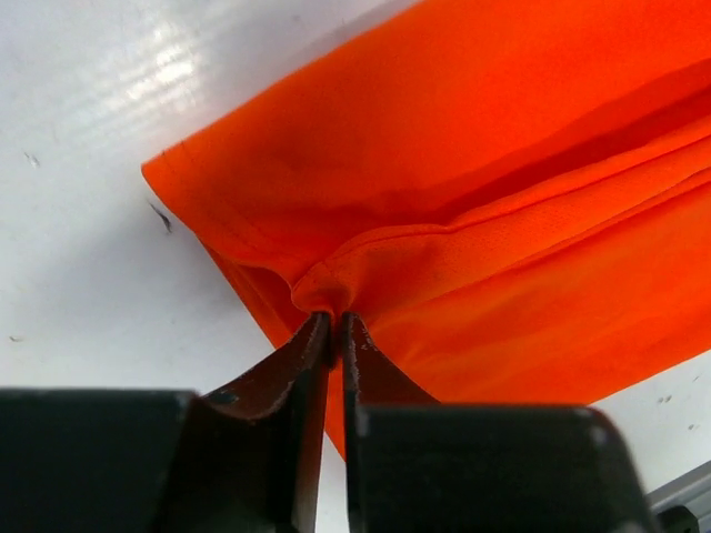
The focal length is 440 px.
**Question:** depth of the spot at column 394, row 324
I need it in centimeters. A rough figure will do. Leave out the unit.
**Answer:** 18

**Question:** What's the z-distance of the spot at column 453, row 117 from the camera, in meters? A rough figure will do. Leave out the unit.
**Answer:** 0.15

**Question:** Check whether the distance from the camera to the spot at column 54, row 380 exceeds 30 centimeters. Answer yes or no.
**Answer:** no

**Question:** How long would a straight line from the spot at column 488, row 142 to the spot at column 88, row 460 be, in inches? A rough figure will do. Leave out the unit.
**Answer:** 6

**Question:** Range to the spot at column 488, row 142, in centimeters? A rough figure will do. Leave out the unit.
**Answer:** 16

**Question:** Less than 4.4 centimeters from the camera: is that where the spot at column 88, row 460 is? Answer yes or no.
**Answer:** yes

